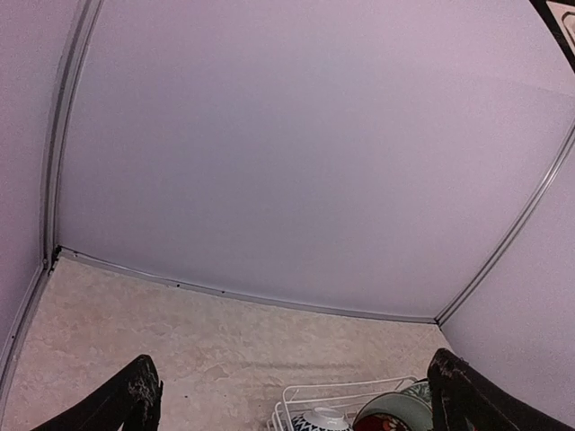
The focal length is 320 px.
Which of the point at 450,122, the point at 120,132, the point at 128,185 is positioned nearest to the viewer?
the point at 120,132

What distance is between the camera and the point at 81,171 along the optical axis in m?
0.477

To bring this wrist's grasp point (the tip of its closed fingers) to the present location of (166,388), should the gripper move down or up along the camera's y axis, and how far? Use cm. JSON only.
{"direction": "down", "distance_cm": 22.0}

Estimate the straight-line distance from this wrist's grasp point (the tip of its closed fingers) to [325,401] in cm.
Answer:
54.2

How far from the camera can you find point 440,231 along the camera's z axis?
77.0 centimetres

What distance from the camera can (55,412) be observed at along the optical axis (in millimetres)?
292

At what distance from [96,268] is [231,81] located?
43.7 cm

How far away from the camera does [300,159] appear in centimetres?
56.9

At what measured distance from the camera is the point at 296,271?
0.722 m

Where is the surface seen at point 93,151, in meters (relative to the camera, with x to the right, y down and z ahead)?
(-0.332, -0.111, 0.465)

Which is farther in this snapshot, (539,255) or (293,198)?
(539,255)

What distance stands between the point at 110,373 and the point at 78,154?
36.5 centimetres

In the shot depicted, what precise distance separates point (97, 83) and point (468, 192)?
833 millimetres

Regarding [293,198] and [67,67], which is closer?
[67,67]

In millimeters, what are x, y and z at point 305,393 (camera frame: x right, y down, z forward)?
(33, 335, 535)

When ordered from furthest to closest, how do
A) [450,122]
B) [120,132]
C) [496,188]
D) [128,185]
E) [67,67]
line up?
[496,188] > [450,122] > [128,185] > [120,132] > [67,67]

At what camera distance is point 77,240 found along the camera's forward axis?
0.547 m

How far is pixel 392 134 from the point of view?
0.581m

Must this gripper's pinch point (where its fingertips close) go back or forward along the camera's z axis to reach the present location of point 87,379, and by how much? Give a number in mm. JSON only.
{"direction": "forward", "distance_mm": 269}

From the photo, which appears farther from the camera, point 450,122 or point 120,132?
point 450,122

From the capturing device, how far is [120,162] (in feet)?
1.602

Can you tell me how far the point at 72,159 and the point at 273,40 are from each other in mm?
395

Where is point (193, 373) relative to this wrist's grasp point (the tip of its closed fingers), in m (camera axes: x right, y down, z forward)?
(-0.160, 0.214, 0.377)

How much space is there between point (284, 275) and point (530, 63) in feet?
2.629

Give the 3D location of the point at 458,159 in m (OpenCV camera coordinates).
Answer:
(0.393, -0.131, 0.653)

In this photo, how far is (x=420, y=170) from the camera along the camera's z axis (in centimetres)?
64.4

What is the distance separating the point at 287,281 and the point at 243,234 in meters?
0.177
